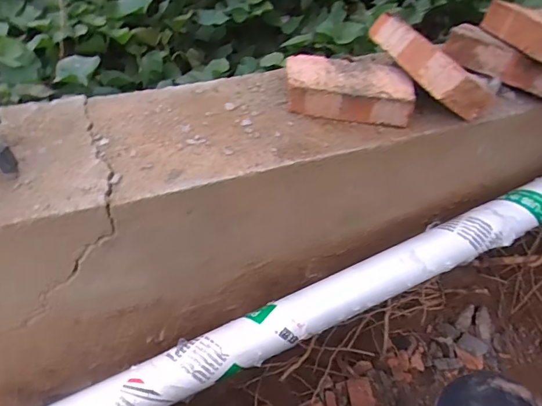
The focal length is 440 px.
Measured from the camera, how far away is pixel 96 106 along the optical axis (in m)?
0.692

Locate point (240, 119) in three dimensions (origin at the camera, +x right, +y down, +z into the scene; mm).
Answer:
(-47, -130, 689)

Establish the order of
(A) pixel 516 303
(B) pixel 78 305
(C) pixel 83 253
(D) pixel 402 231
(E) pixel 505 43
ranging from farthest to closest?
(A) pixel 516 303
(D) pixel 402 231
(E) pixel 505 43
(B) pixel 78 305
(C) pixel 83 253

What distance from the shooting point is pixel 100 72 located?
44.04 inches

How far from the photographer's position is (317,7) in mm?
1366

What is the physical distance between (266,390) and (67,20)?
38.45 inches

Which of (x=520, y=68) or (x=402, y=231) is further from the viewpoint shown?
(x=402, y=231)

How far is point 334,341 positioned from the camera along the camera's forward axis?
93.6 cm

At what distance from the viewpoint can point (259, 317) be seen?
2.276 feet

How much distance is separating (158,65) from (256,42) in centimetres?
33.7

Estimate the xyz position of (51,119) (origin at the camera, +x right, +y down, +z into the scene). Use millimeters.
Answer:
(-324, -124, 656)

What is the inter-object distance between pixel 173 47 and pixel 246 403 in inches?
34.31

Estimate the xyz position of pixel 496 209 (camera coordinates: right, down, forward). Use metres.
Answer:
(0.399, 0.011, 0.786)

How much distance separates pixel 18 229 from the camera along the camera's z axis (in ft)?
1.739

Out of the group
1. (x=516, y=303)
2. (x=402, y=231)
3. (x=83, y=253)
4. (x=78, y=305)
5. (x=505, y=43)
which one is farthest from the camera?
(x=516, y=303)

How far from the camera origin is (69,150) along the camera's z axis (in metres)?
0.614

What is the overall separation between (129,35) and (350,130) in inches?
26.54

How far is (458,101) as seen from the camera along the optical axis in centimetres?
64.9

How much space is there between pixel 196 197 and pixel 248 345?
0.248m

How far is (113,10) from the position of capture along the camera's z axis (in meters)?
1.148

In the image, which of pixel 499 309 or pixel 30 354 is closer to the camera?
pixel 30 354

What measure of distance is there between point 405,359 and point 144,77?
925 mm

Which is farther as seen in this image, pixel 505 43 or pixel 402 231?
pixel 402 231
